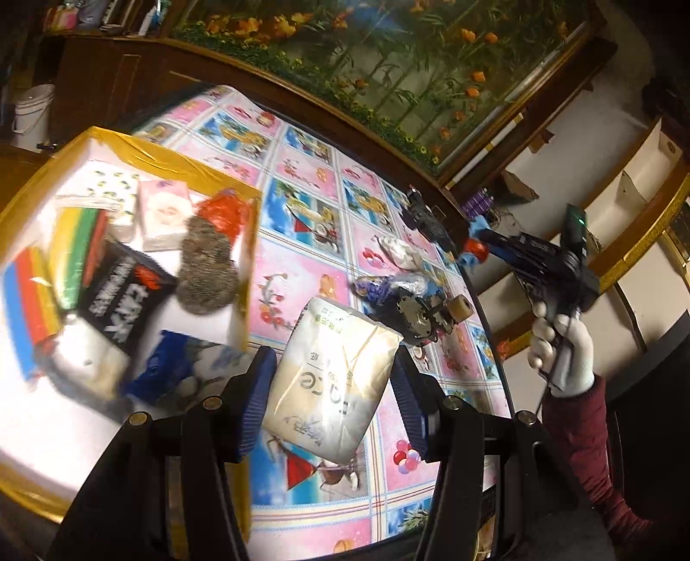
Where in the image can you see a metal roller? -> can't see any metal roller
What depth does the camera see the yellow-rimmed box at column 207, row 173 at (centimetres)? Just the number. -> 25
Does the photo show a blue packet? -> yes
